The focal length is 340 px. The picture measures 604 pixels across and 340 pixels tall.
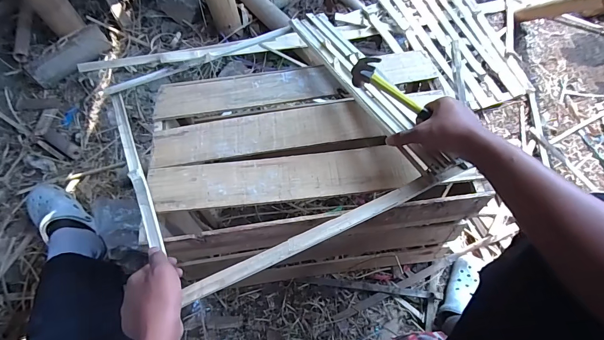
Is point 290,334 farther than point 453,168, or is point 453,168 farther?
point 290,334

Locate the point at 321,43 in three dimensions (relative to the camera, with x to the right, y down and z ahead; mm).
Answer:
(42, -271, 731)

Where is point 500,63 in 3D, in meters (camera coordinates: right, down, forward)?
(0.644, -0.345, 1.088)

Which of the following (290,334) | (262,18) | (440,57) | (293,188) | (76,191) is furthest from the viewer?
(262,18)

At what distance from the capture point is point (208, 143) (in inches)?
25.56

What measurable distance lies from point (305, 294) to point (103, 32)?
1.096m

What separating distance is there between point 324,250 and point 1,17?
4.669 ft

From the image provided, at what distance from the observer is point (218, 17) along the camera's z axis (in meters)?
1.136

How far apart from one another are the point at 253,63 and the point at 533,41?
0.983 m

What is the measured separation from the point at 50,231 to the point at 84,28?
2.351 feet

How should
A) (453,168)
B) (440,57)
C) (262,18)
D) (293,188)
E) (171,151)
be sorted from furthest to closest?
(262,18) > (440,57) > (171,151) > (293,188) > (453,168)

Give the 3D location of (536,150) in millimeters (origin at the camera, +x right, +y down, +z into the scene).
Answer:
(680, -58, 967)

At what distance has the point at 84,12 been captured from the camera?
1.218 m

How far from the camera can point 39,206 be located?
2.831 feet

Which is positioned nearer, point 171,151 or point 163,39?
point 171,151

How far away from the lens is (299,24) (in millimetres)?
786

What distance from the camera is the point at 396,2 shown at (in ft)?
3.826

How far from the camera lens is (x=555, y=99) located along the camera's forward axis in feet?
3.474

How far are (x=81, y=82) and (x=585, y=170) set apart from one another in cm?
159.1

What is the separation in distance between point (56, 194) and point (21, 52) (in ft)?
1.812

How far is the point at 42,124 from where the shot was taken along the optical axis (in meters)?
1.074

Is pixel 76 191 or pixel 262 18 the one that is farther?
pixel 262 18

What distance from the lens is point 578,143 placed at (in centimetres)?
99.6
